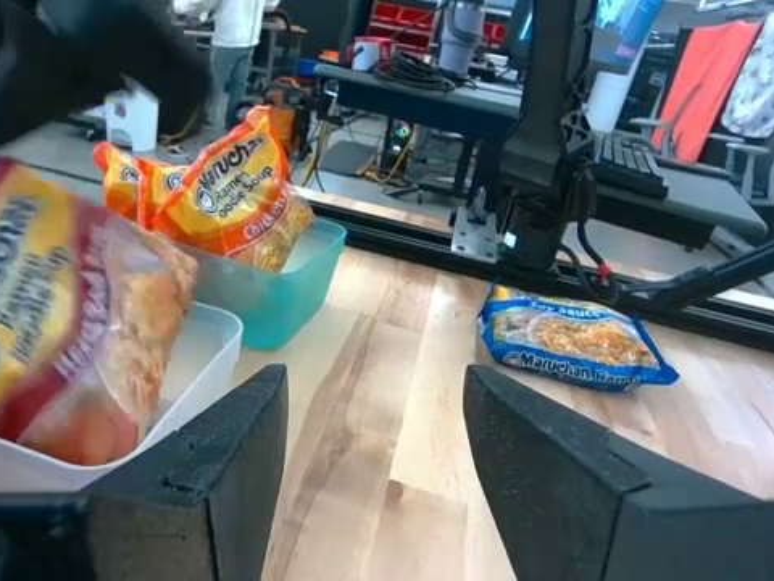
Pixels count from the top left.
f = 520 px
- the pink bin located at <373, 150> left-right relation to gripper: not visible
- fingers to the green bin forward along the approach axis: 0.24 m
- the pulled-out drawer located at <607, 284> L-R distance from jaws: pulled-out drawer not visible
